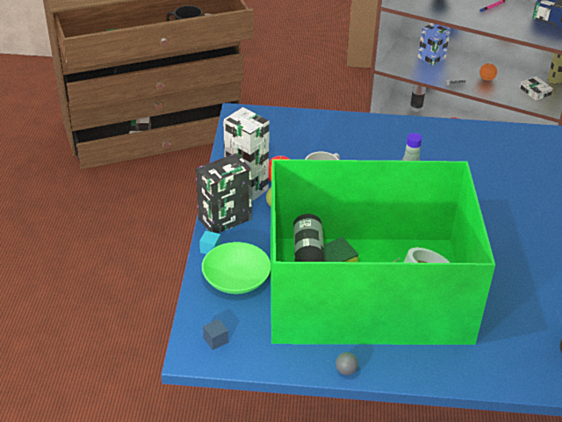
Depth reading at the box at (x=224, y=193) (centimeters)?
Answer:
195 cm
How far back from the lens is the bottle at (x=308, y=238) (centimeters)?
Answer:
187 cm
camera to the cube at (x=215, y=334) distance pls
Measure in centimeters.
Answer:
175 cm
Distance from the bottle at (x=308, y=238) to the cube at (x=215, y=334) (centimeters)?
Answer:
28 cm
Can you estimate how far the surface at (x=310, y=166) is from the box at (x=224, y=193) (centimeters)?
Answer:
21 cm
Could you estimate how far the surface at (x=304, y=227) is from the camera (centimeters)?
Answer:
189 cm
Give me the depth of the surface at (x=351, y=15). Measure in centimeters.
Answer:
363 cm
